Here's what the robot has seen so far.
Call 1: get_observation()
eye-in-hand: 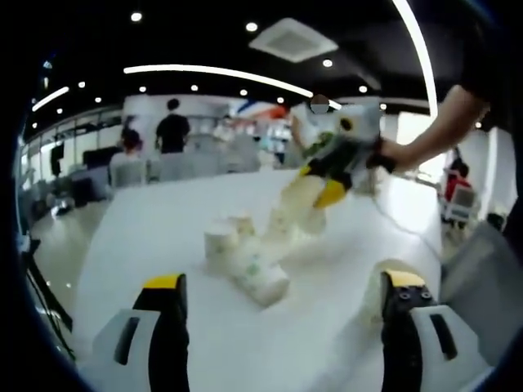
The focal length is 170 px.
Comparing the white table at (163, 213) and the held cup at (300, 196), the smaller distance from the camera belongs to the held cup.
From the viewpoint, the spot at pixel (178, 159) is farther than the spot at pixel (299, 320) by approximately 0.74 m.
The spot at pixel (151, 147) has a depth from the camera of 2.34 m.
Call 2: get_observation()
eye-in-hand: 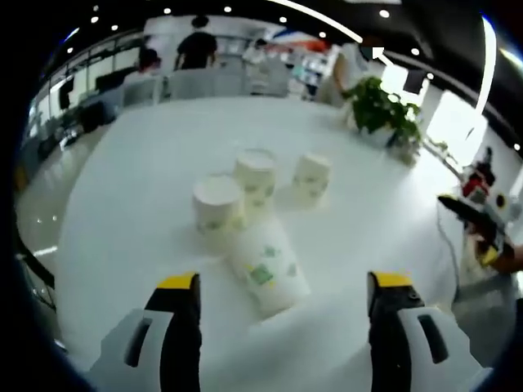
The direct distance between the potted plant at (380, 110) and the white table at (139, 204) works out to 0.80 m.
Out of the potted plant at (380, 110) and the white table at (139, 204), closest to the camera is the white table.
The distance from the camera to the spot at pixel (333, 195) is 0.34 m.
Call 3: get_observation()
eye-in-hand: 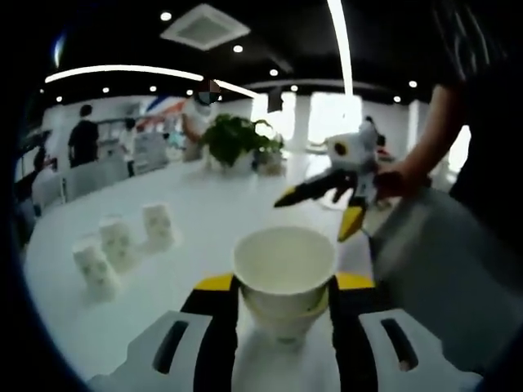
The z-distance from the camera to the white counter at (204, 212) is 0.43 m.
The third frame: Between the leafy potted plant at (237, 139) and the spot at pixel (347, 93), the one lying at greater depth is the spot at pixel (347, 93).
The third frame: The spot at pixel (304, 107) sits 4.95 m from the camera.
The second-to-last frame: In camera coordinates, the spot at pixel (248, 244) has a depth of 0.16 m.
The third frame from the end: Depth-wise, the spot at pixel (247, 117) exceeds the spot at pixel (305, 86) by 0.74 m.
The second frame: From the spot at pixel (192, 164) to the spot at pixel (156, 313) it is 0.32 m.
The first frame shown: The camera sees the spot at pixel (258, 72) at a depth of 3.42 m.
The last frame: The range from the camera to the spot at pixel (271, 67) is 3.48 m.
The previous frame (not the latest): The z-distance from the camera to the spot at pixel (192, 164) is 0.32 m.
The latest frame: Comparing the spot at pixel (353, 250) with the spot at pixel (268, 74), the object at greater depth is the spot at pixel (268, 74).
